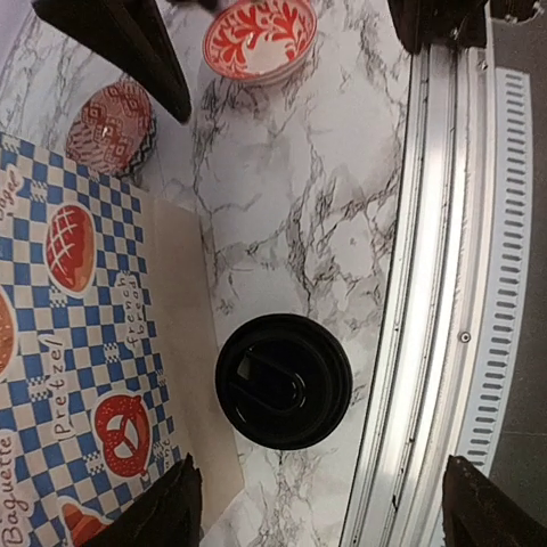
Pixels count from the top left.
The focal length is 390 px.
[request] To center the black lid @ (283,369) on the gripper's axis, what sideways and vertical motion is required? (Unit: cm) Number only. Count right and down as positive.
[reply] -2.1, 5.4
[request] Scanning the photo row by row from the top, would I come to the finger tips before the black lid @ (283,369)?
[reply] no
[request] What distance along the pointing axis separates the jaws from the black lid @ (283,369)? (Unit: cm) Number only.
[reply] 11.9
